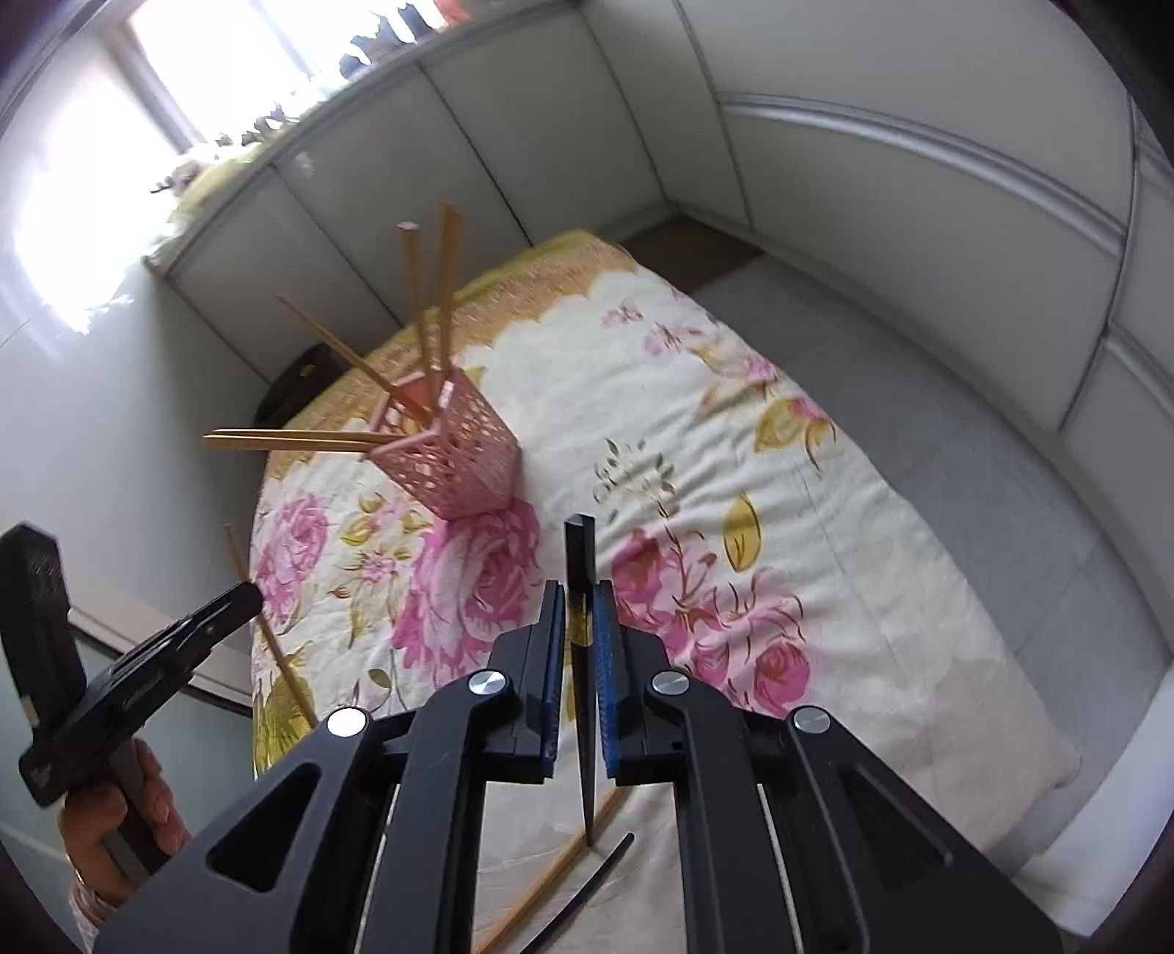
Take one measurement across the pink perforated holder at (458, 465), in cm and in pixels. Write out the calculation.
Actual size ≈ 9.2 cm
Edge pixels: (417, 499), (500, 417)
Size in pixels = √((500 − 417)² + (499 − 417)²) = 117 px
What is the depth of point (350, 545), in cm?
40.8
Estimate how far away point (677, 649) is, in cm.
23.8
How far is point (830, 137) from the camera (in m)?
0.434
